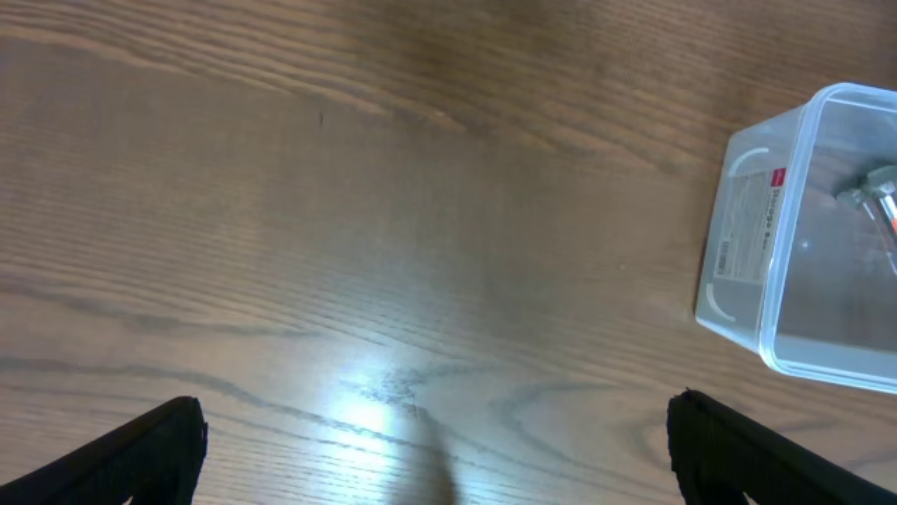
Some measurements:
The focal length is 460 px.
Work out how far the gripper fingertips are from the container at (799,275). In millimetres, please. Use a full sentence.
Answer:
The gap between the jaw tips and the container is about 417 mm.
